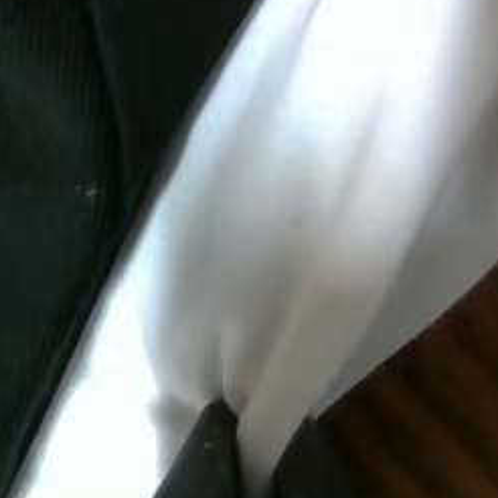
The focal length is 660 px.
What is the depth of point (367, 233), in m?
0.099
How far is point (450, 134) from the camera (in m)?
0.096
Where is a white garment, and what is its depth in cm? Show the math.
Position in the image: (355, 187)
Edges: (192, 123), (485, 271)
Size in the image = √((485 - 192)² + (271 - 123)²) = 328 px
True size ≈ 4.9 cm
Depth = focal length · true size / size in the image = 660 · 4.9 / 328 = 9.9 cm
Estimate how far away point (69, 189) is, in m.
0.101
